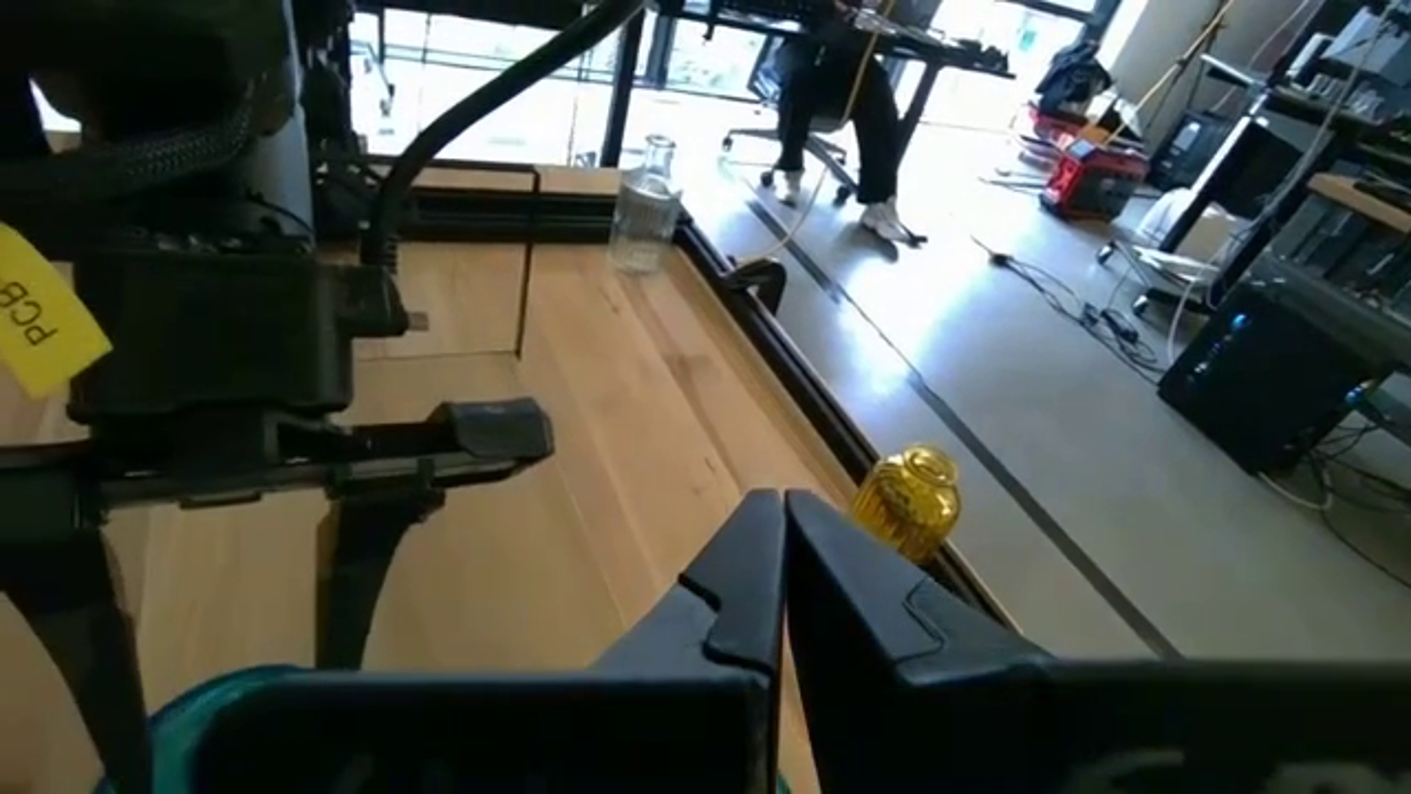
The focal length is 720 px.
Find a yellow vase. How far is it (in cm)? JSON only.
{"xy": [909, 495], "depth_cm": 43.1}
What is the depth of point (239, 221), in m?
0.20
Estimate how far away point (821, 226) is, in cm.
322.1
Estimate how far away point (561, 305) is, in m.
0.64
